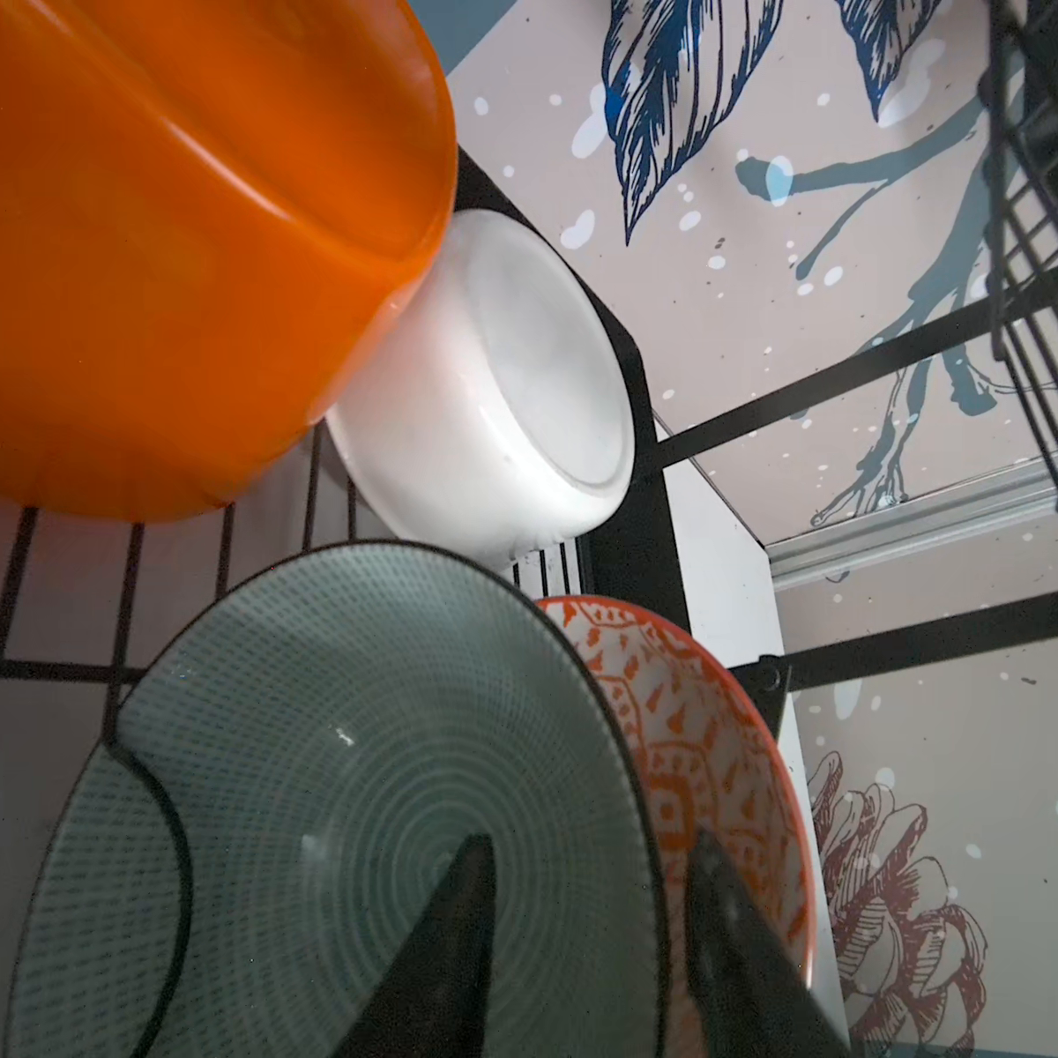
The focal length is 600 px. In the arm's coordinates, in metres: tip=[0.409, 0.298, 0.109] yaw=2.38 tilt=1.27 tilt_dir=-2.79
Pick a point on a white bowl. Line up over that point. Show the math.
White bowl: pixel (481, 420)
Where the gripper would land: (342, 876)
Gap right in the image ≈ -0.005 m, after correcting for the viewing angle (in raw pixels, the point is right of the landing spot)
Gap up in the image ≈ 0.096 m
Image right, in the arm's axes = (cos(yaw), sin(yaw)) = (cos(2.38), sin(2.38)) = (-0.724, 0.690)
Image up, in the arm's axes = (-sin(yaw), cos(yaw)) = (-0.690, -0.724)
Move = gap right × image right + gap up × image up = -0.005 × (-0.724, 0.690) + 0.096 × (-0.690, -0.724) = (-0.063, -0.073) m
Goal = tip + move = (0.409, 0.298) + (-0.063, -0.073) = (0.346, 0.225) m
Distance to move = √((-0.063)² + (-0.073)²) = 0.096 m
Lined up already (within 0.02 m)? 0.096 ≥ 0.02, so no
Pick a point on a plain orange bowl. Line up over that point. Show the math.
Plain orange bowl: pixel (99, 218)
Where the gripper would land: (342, 876)
Gap right in the image ≈ -0.085 m
Gap up in the image ≈ 0.065 m
Image right, in the arm's axes = (cos(yaw), sin(yaw)) = (cos(2.38), sin(2.38)) = (-0.724, 0.690)
Image up, in the arm's axes = (-sin(yaw), cos(yaw)) = (-0.690, -0.724)
Move = gap right × image right + gap up × image up = -0.085 × (-0.724, 0.690) + 0.065 × (-0.690, -0.724) = (0.017, -0.106) m
Goal = tip + move = (0.409, 0.298) + (0.017, -0.106) = (0.426, 0.192) m
Distance to move = √(0.017² + (-0.106)²) = 0.107 m
Lined up already (within 0.02 m)? 0.107 ≥ 0.02, so no
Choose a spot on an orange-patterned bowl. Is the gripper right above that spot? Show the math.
Orange-patterned bowl: pixel (704, 751)
Where the gripper would land: (342, 876)
Gap right in the image ≈ 0.044 m
Gap up in the image ≈ 0.022 m
Image right, in the arm's axes = (cos(yaw), sin(yaw)) = (cos(2.38), sin(2.38)) = (-0.724, 0.690)
Image up, in the arm's axes = (-sin(yaw), cos(yaw)) = (-0.690, -0.724)
Move = gap right × image right + gap up × image up = 0.044 × (-0.724, 0.690) + 0.022 × (-0.690, -0.724) = (-0.047, 0.014) m
Goal = tip + move = (0.409, 0.298) + (-0.047, 0.014) = (0.362, 0.312) m
Distance to move = √((-0.047)² + 0.014²) = 0.049 m
Lined up (within 0.02 m)? 0.049 ≥ 0.02, so no
